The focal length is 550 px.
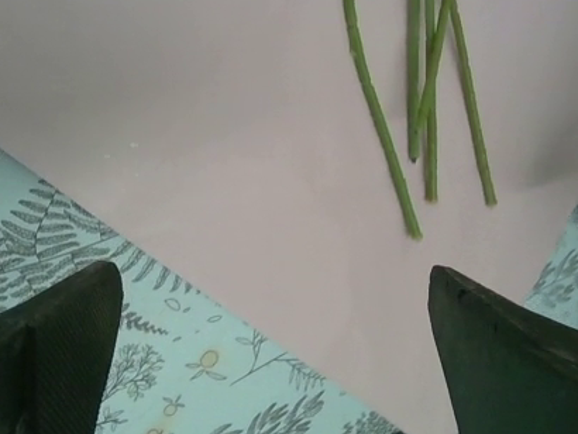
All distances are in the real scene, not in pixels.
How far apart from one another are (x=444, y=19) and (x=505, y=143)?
3.69 inches

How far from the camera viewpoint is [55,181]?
21.2 cm

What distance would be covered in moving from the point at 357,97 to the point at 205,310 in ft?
0.43

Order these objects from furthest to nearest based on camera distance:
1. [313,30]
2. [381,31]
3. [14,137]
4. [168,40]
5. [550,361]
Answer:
[381,31] > [313,30] > [168,40] > [14,137] > [550,361]

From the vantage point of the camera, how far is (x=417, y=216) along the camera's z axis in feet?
1.05

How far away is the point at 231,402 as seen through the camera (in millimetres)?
266

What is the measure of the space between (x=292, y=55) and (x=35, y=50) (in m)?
0.12

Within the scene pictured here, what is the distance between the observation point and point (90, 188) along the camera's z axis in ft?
0.72

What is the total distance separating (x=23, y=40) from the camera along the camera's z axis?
20.0cm

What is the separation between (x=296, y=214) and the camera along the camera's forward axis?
27.4 centimetres

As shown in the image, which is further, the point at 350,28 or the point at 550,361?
the point at 350,28

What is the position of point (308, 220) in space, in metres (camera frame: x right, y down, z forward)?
(0.009, 0.002, 0.278)

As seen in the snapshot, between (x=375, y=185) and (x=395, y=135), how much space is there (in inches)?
1.17

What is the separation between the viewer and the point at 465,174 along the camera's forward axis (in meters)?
0.34

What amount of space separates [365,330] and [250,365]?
0.07 m

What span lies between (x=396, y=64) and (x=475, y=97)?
0.07m

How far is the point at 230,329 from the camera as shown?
0.26m

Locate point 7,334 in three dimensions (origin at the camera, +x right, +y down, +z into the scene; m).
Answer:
(-0.048, 0.020, 0.093)

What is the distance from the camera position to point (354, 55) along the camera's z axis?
28.2cm

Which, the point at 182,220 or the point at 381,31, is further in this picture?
the point at 381,31

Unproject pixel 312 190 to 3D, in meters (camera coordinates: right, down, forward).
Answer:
(0.012, -0.013, 0.278)

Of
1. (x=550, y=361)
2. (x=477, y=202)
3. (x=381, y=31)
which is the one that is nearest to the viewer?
(x=550, y=361)

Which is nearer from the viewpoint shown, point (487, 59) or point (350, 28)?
point (350, 28)
